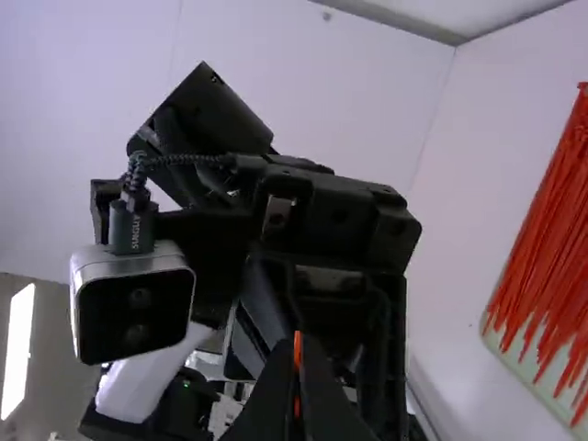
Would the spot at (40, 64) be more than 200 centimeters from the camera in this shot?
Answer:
no
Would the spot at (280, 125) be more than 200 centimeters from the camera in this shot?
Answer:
no
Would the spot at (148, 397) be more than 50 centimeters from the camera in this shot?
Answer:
no
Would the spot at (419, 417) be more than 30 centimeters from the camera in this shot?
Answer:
yes
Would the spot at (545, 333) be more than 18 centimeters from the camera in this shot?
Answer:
yes
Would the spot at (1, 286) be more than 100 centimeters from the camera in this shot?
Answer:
yes
